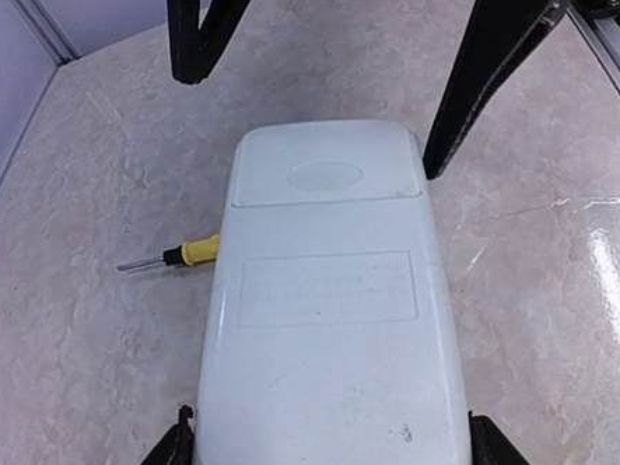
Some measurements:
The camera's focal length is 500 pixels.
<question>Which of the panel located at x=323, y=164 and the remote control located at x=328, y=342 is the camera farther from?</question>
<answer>The panel</answer>
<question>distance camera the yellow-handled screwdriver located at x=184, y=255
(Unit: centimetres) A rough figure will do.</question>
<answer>37 centimetres</answer>
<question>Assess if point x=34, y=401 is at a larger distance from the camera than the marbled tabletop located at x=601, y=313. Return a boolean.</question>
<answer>True</answer>
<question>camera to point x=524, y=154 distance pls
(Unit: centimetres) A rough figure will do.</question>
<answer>34 centimetres</answer>
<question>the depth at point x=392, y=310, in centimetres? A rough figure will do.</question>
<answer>10 centimetres</answer>
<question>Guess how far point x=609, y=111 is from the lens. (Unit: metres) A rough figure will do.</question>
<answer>0.33 metres</answer>
